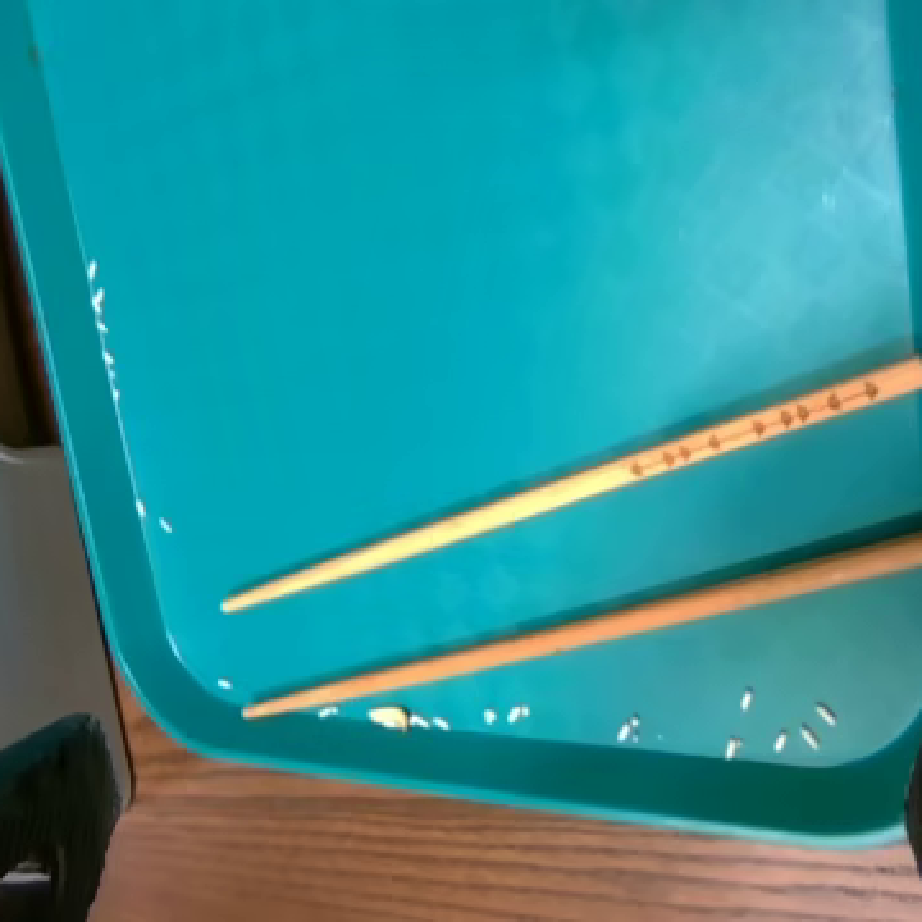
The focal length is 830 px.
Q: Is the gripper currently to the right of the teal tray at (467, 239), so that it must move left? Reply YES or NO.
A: YES
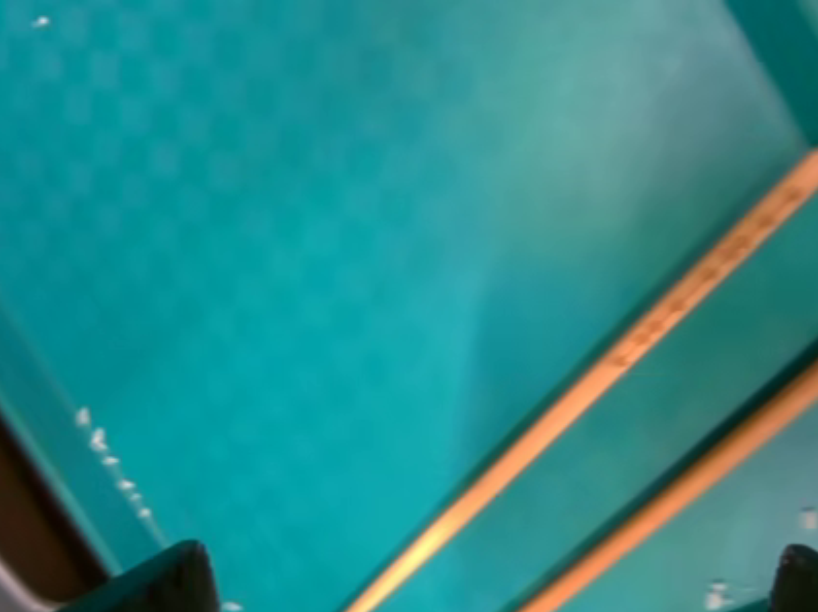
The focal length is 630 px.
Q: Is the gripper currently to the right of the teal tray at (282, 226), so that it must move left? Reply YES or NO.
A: YES
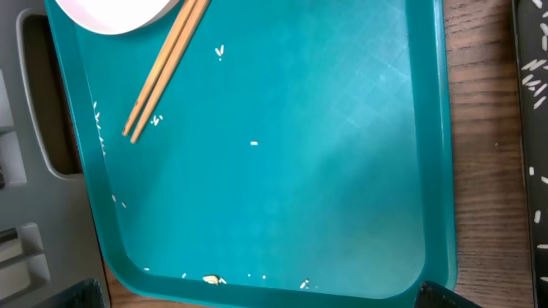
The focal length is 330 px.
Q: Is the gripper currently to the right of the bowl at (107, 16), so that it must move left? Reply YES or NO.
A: YES
